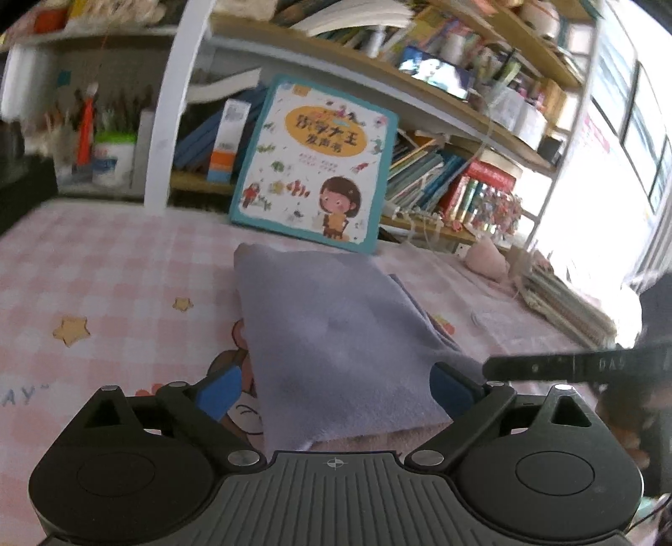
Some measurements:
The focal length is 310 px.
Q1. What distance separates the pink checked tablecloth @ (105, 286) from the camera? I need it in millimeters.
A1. 240 millimetres.

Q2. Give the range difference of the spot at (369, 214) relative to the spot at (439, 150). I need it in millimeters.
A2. -191 millimetres.

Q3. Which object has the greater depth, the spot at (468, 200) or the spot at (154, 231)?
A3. The spot at (468, 200).

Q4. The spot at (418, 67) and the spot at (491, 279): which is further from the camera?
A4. The spot at (491, 279).

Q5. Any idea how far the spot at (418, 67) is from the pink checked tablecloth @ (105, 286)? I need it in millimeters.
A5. 608 millimetres.

